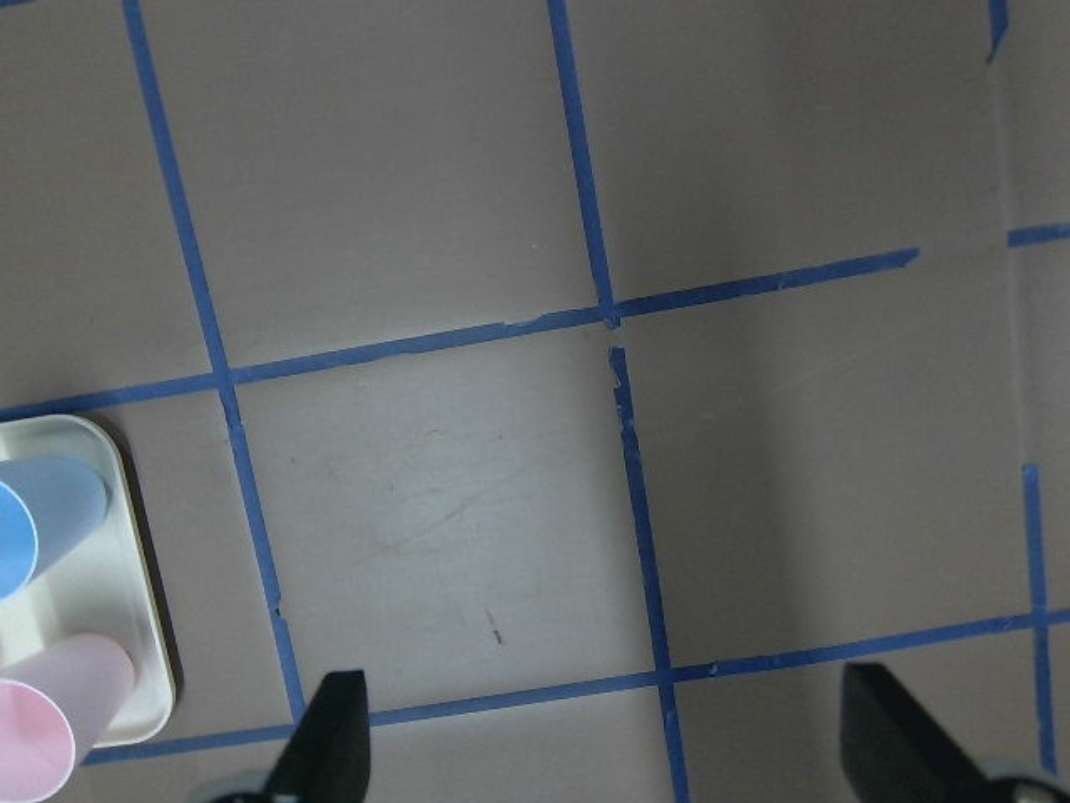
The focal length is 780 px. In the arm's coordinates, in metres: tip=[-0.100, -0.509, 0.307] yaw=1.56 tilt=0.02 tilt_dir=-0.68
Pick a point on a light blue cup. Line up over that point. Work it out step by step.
Light blue cup: pixel (54, 497)
Spot straight below the gripper: (569, 430)
Gap right in the picture ≈ -0.289 m
Gap up in the picture ≈ -0.022 m
Picture right, in the arm's axes = (cos(yaw), sin(yaw)) = (cos(1.56), sin(1.56)) = (0.011, 1.000)
Picture up, in the arm's axes = (-sin(yaw), cos(yaw)) = (-1.000, 0.011)
Move = gap right · picture right + gap up · picture up = -0.289 · (0.011, 1.000) + (-0.022) · (-1.000, 0.011) = (0.019, -0.289) m
New position = tip + move = (-0.100, -0.509) + (0.019, -0.289) = (-0.081, -0.798) m
Length of the move = √(0.019² + (-0.289)²) = 0.290 m
Lined up before moving (within 0.02 m)? 0.290 ≥ 0.02, so no
